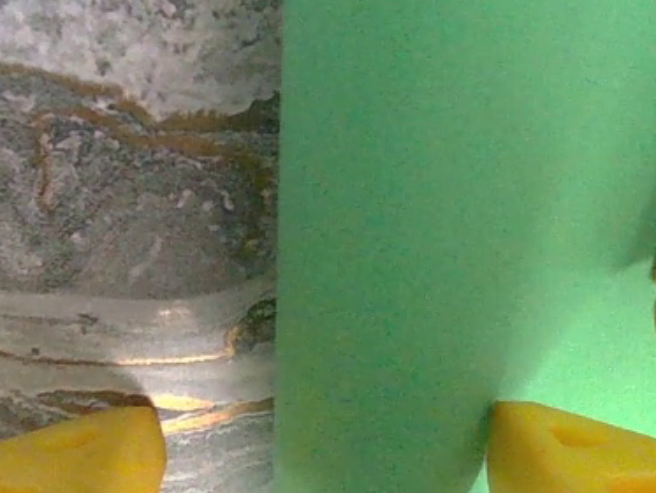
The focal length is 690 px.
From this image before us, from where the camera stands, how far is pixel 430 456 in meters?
0.104

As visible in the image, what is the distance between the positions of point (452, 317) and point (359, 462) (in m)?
0.025

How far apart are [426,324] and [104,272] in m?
0.041

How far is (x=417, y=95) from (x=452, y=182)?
13 mm

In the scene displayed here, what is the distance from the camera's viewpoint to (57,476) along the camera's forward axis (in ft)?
0.236

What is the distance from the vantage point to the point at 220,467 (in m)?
0.102

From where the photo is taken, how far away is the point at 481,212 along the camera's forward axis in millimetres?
88

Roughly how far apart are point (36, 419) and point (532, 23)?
7.7cm

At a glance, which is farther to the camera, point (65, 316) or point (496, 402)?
point (496, 402)

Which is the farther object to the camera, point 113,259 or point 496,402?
point 496,402

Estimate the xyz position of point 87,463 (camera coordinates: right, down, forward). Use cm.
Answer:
(-2.6, 2.3, 7.4)

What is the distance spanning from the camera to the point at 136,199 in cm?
7.8

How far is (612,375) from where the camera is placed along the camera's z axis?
11.9 centimetres

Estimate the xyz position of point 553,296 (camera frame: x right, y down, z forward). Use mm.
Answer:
(32, 7, 102)

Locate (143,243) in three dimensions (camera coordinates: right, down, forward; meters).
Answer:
(-0.022, 0.000, 0.081)

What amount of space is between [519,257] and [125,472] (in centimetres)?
5.7

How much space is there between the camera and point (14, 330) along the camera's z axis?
0.079 m

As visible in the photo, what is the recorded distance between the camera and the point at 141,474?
0.089 meters

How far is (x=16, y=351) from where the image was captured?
0.265 feet

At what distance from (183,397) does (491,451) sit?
41 mm
